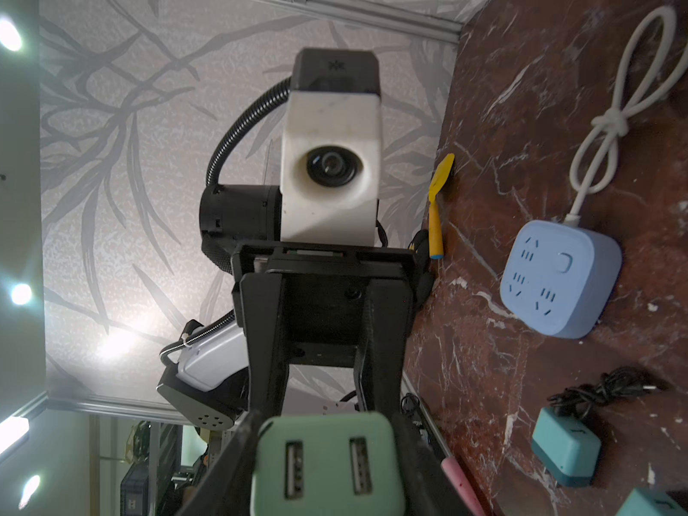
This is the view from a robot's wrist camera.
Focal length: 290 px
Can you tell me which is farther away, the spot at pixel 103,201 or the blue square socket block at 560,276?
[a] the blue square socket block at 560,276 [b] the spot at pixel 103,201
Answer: [b] the spot at pixel 103,201
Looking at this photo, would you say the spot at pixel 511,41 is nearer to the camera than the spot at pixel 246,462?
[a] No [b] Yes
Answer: [a] No
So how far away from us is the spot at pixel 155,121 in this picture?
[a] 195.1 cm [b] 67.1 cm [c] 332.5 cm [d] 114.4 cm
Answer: [b] 67.1 cm
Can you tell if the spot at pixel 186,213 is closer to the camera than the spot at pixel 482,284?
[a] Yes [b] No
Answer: [b] No
